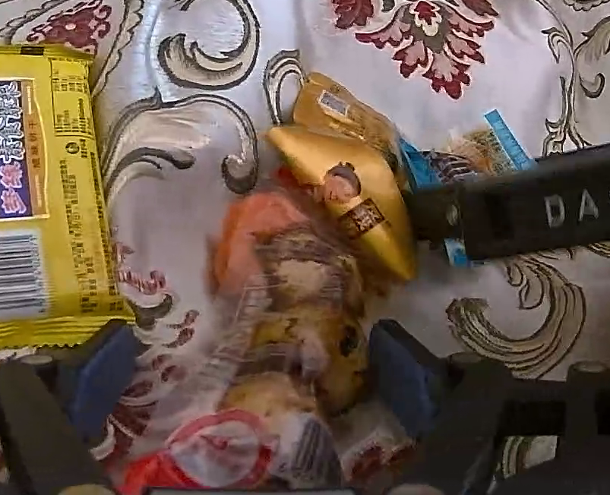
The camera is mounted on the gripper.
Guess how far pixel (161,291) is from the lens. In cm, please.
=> I'd estimate 17.5 cm.
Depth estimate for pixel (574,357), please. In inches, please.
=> Around 6.6 in.
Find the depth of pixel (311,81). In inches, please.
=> Somewhere near 9.3 in.
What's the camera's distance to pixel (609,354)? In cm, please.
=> I'd say 16.4 cm.
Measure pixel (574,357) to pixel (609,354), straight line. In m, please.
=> Close to 0.012 m.
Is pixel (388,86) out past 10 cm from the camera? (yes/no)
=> Yes
